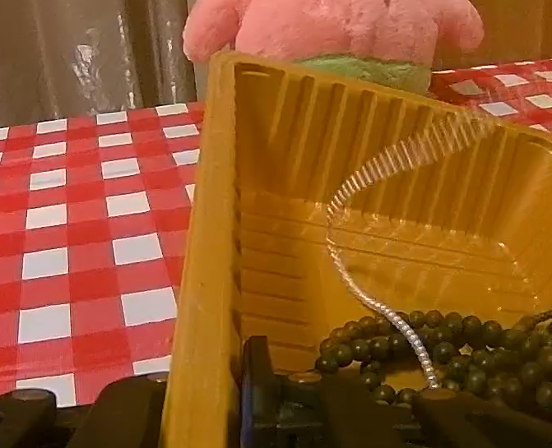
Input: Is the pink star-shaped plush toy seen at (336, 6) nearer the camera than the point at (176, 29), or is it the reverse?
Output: The pink star-shaped plush toy seen at (336, 6)
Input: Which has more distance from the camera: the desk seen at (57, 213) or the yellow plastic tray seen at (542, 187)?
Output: The desk
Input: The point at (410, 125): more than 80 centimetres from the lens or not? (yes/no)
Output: No
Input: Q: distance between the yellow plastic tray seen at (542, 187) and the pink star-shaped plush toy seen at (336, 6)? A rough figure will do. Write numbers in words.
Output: Twenty centimetres
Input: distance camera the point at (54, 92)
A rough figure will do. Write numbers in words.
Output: One hundred thirty-three centimetres
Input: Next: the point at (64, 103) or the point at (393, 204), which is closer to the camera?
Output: The point at (393, 204)
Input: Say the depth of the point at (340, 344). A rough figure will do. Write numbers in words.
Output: Twenty-three centimetres
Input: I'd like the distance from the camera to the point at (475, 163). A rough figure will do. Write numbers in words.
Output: Thirty-two centimetres
